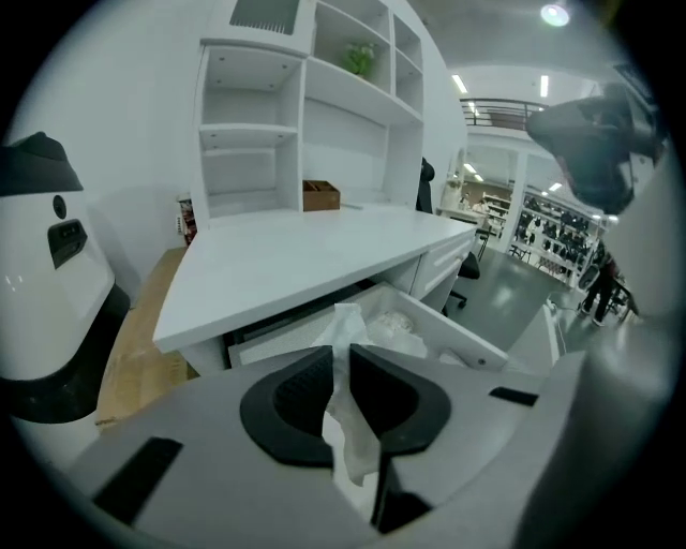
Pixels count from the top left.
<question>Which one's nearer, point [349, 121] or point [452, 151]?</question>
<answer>point [349, 121]</answer>
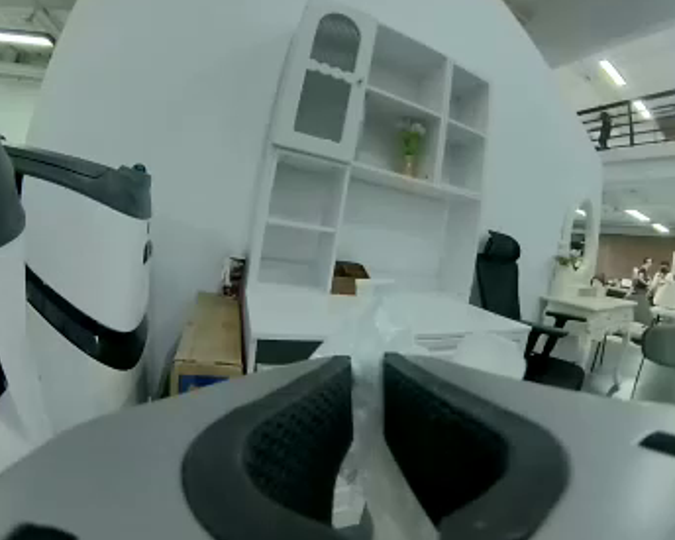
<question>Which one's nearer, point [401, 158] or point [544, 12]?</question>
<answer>point [401, 158]</answer>
